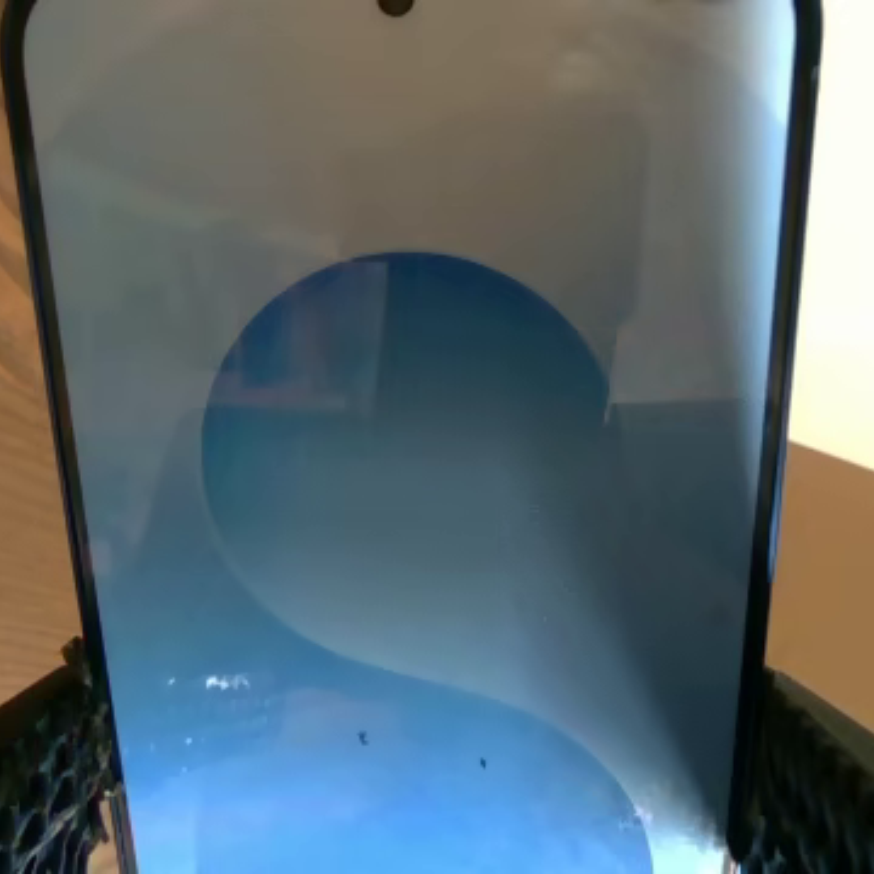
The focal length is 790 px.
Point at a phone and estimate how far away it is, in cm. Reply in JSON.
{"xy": [413, 219], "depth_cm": 7.2}
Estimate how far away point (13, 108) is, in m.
0.070
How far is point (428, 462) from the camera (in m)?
0.078
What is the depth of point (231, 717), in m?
0.085
